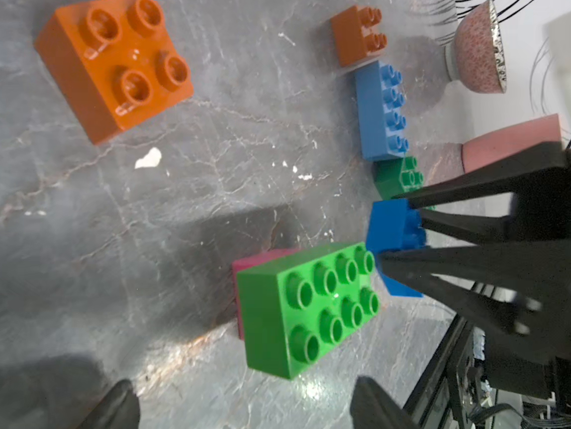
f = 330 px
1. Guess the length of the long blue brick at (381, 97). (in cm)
~6.6 centimetres
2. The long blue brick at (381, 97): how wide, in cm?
~3.0 centimetres
